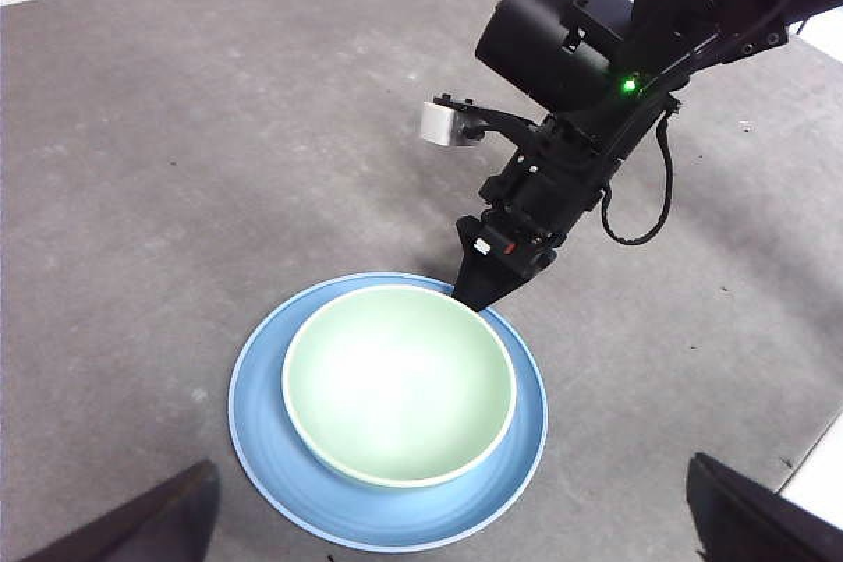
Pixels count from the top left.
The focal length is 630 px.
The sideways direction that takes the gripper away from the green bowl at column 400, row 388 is right.
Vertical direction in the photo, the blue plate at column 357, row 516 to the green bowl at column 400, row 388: up.
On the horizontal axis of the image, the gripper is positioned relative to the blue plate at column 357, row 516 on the right.
